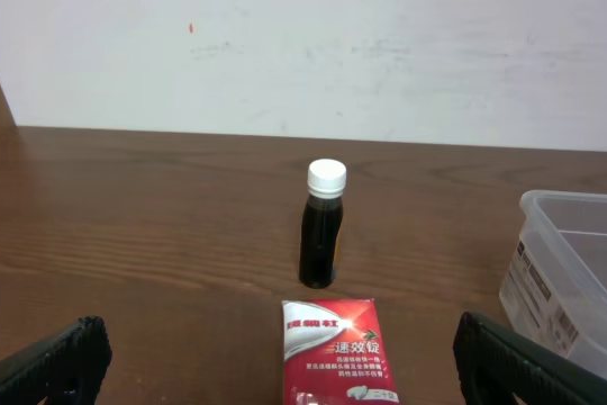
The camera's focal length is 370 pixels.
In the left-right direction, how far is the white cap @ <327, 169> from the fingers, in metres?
Roughly 0.042 m to the right.
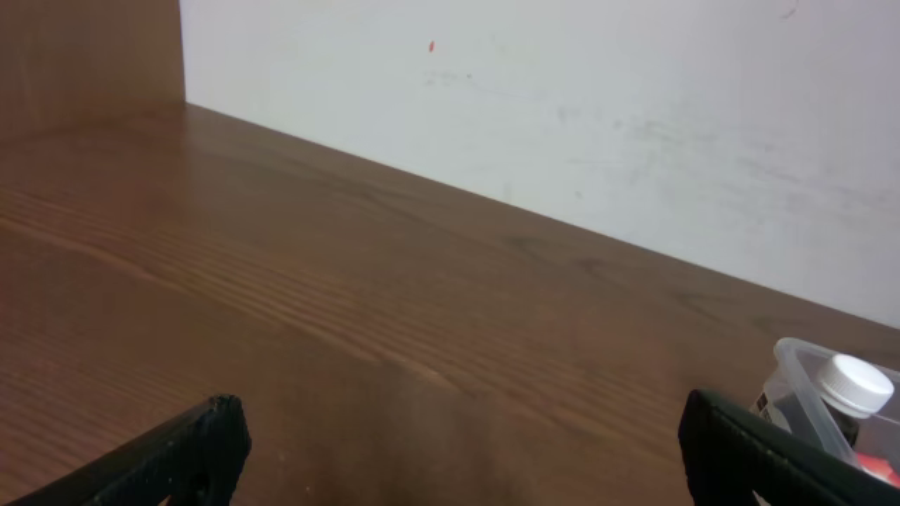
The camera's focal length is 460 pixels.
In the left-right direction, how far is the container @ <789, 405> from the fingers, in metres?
Roughly 0.201 m to the right.
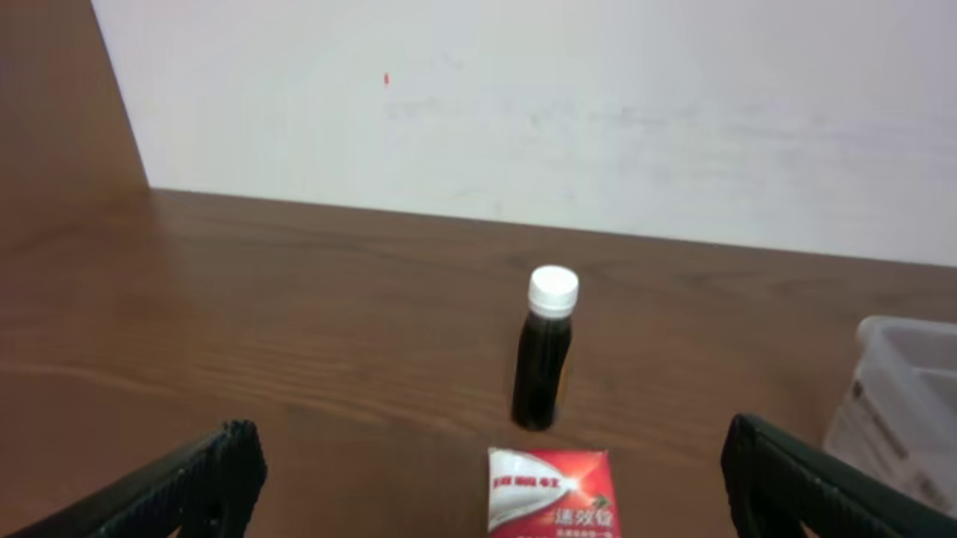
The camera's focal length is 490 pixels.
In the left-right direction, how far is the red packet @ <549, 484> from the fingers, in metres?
Roughly 0.037 m to the right.
